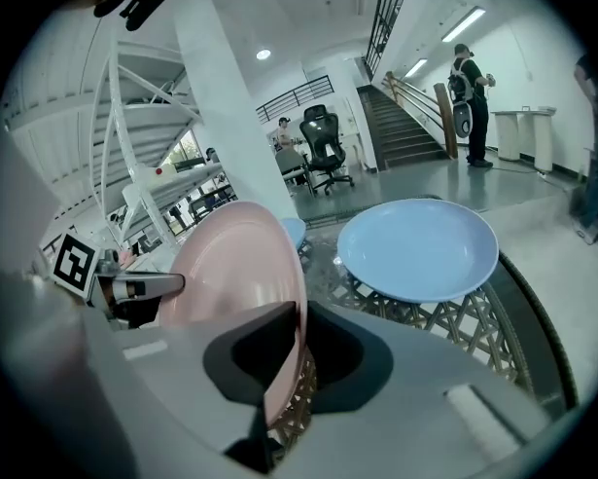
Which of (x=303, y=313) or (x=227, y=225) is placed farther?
(x=227, y=225)

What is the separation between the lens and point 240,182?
0.767m

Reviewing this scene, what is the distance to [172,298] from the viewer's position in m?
0.184

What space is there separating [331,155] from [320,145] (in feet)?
0.624

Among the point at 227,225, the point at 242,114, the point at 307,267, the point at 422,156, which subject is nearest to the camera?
the point at 227,225

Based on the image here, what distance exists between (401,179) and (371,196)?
611mm

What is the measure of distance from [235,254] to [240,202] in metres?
0.057

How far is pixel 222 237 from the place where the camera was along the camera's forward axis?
0.167 metres

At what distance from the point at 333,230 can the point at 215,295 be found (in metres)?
0.301

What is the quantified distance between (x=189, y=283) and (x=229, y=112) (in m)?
0.851

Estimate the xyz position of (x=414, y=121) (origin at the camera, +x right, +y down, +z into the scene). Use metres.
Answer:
(2.548, -2.581, 2.120)

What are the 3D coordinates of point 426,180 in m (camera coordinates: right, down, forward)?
(1.526, -0.689, 1.334)

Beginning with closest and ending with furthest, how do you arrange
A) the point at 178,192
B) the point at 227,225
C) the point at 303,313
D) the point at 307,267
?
the point at 303,313, the point at 227,225, the point at 307,267, the point at 178,192

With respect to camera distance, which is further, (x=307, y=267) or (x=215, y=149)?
(x=215, y=149)

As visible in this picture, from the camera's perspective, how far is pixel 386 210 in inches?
11.25

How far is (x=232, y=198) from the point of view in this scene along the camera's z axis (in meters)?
3.838

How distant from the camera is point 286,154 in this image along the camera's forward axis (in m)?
1.713

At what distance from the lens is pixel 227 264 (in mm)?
161

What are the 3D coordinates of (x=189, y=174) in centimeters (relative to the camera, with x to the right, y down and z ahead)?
(-57.0, -32.6, 61.8)

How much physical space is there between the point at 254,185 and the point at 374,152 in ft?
7.181

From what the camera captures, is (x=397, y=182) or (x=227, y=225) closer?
(x=227, y=225)

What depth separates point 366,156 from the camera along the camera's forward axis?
2254mm

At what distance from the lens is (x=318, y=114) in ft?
4.800
